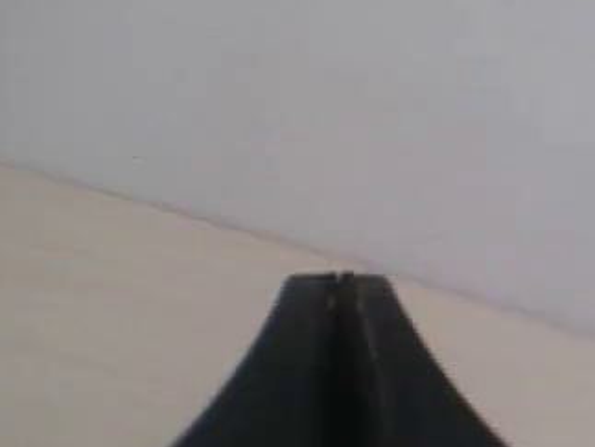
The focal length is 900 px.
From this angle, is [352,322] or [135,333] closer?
[352,322]

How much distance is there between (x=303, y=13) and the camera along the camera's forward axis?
2.169ft

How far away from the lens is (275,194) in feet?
2.39

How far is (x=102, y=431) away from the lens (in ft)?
1.56

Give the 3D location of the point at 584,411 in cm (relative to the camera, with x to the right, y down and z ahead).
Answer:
(20.5, 13.2, 66.5)

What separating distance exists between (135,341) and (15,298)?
0.07m

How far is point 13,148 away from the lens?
0.71 m

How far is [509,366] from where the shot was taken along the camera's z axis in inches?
27.07

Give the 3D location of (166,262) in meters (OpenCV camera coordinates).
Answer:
(-0.092, 0.026, 0.656)

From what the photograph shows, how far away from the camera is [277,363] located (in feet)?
0.31

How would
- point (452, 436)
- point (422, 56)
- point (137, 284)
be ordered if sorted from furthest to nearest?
point (422, 56)
point (137, 284)
point (452, 436)

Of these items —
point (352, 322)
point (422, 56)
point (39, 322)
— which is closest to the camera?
point (352, 322)

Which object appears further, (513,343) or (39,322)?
(513,343)

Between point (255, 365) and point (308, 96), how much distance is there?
1.995 feet

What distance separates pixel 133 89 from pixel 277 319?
0.61 metres

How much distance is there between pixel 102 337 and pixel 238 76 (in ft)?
0.76

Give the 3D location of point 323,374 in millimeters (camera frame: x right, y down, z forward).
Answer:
(3, 15, 94)

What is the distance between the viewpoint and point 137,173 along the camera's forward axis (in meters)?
0.72

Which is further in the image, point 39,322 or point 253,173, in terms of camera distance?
point 253,173

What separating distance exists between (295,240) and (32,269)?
0.23m

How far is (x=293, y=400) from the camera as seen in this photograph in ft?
0.29

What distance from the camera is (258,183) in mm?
725
